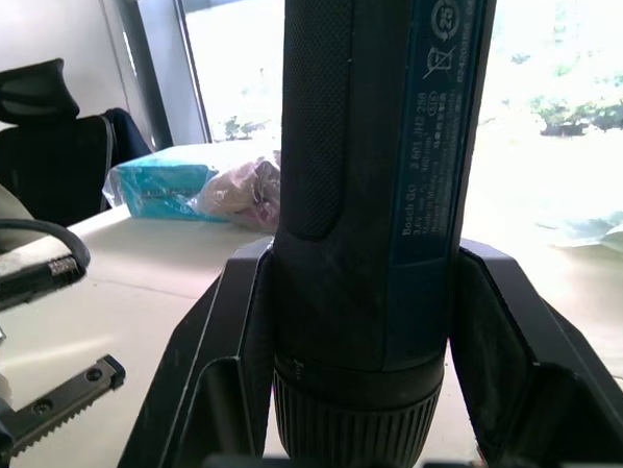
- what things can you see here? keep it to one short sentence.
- a handheld power tool, a black gripper, a white table, wrapped packages, an office chair, a cable and some windows.
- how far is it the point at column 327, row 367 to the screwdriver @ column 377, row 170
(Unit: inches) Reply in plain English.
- Around 1.5 inches.
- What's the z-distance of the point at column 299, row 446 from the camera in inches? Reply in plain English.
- Somewhere near 3.5 inches.
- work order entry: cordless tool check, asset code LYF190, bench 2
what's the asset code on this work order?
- it's LYF190
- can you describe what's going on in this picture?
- a black gripper is holding a dark bosch go power tool upright over a white table. behind it there's a blue package in clear plastic, a pinkish bag and a black office chair. bright light is coming through the windows at the back.
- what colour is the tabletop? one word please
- white
